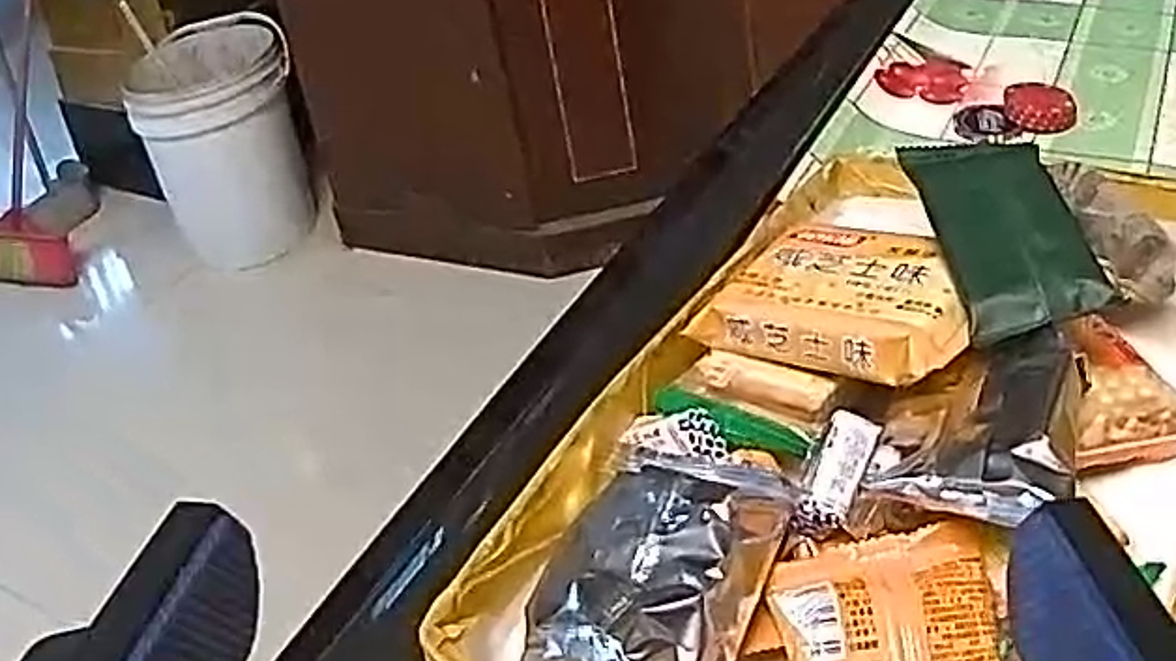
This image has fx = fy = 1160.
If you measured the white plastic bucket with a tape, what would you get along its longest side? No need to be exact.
455 millimetres.
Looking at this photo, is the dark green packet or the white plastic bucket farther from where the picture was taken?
The white plastic bucket.
